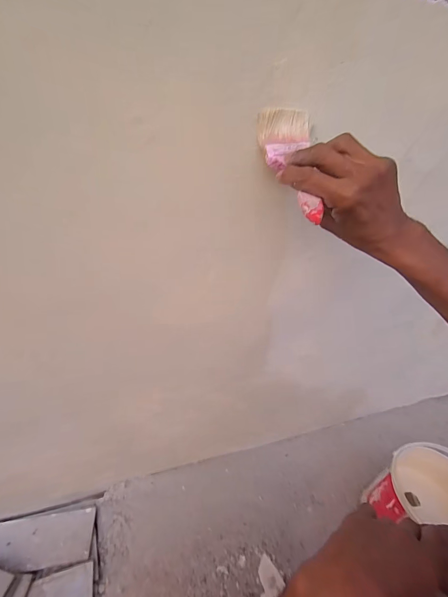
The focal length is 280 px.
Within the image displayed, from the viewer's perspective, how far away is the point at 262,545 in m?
0.601

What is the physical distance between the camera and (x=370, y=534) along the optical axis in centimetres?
23.9

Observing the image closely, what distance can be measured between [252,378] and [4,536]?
0.590 meters

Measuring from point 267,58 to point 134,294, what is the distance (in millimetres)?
407

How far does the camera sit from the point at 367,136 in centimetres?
38.0

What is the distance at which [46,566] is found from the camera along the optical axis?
1.755 ft

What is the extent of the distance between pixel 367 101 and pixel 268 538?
32.12 inches

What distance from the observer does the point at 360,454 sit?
78.3 cm

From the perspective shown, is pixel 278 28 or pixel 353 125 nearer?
pixel 278 28

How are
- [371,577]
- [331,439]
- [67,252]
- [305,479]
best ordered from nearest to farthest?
[371,577] → [67,252] → [305,479] → [331,439]

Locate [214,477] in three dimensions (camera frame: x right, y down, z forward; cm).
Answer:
(-2.4, 44.0, 69.6)

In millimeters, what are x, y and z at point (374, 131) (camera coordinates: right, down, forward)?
(203, -225, 381)

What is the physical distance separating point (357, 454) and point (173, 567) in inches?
20.85

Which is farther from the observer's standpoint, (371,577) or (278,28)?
(278,28)

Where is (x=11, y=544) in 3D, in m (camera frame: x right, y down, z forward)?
(-0.420, 0.484, 0.558)

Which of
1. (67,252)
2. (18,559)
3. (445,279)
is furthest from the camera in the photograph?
(18,559)

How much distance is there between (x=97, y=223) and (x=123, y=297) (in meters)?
0.138

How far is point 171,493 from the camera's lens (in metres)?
0.644

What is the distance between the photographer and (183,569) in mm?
551

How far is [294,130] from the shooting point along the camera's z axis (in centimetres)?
34.7

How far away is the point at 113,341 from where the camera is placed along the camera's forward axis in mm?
530

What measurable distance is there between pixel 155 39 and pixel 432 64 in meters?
0.358
